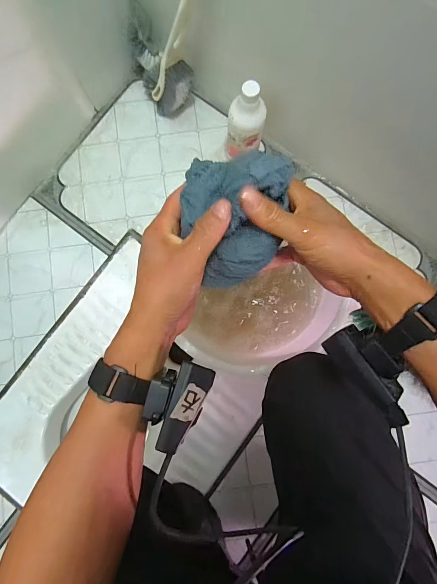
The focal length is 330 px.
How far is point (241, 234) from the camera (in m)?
0.26
